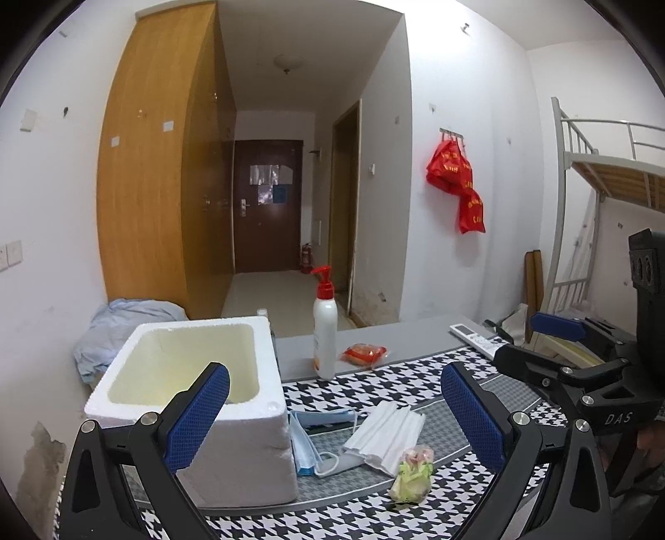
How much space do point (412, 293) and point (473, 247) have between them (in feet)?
1.93

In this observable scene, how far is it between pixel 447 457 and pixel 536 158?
2572mm

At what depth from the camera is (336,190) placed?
2.71 meters

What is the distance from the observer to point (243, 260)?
3.71 meters

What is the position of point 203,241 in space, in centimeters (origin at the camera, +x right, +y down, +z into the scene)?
(-98.3, -35.9, 172.6)

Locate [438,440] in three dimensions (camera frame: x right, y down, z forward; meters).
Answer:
(0.149, 0.217, 0.299)

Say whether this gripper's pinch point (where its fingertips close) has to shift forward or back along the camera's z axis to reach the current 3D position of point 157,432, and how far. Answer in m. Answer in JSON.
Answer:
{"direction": "back", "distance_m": 0.073}

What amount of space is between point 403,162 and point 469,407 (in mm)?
1580

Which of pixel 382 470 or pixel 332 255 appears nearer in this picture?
pixel 382 470

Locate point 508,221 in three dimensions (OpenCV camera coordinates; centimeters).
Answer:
(138.7, -54.0, 164.9)

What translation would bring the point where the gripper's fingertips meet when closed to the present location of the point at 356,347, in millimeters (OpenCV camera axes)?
(45, 85, 381)

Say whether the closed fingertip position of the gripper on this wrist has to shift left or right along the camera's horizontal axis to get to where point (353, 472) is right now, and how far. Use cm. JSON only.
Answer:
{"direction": "right", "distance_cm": 2.4}

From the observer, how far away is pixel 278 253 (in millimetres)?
3846

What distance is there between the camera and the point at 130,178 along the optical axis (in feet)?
3.17

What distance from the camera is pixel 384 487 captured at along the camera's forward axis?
0.23 metres

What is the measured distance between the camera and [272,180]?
3479 millimetres

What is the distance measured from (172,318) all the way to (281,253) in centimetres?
281.1

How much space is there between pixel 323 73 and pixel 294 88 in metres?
0.57

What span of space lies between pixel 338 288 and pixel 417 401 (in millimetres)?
2711

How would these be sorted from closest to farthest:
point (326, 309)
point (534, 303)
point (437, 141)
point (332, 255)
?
point (326, 309) → point (437, 141) → point (534, 303) → point (332, 255)

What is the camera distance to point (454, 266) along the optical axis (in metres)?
1.60

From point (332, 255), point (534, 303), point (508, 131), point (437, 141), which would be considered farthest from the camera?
point (332, 255)

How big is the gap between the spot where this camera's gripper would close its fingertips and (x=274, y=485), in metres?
0.18

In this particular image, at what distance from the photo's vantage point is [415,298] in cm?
158.1

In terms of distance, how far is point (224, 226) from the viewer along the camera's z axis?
2.81 metres

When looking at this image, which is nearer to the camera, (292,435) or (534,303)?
(292,435)

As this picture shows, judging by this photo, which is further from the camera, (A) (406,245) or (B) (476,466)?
(A) (406,245)
